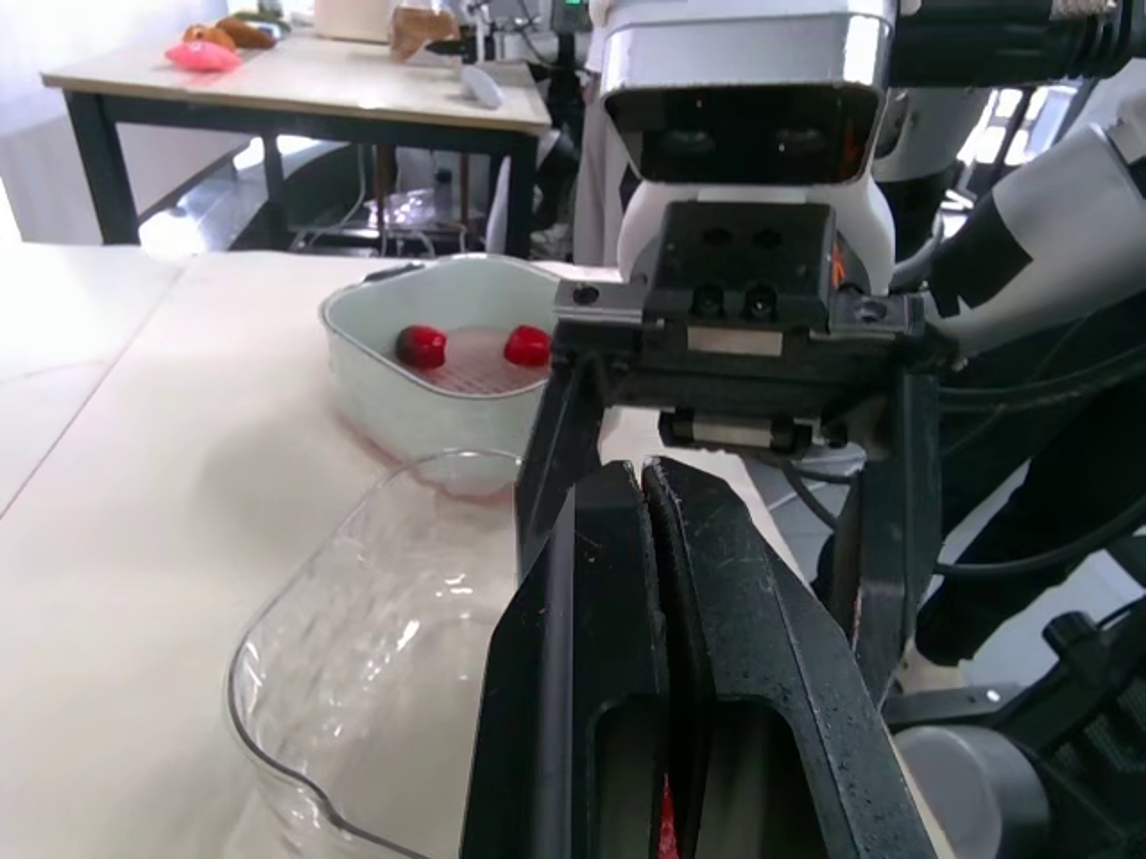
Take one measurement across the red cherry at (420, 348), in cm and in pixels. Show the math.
Physical size ≈ 3.1 cm
Edge pixels: (396, 348), (444, 348)
Size in pixels = 444 - 396 = 48 px
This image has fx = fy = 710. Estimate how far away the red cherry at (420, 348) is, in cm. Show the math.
Depth = focal length * physical size / size in pixels = 710 * 3.1 / 48 = 45.9 cm
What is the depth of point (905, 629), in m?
0.116
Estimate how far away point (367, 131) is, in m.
1.057
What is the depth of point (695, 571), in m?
0.066
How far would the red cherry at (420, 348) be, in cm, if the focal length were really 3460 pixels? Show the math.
Depth = focal length * physical size / size in pixels = 3460 * 3.1 / 48 = 223.5 cm
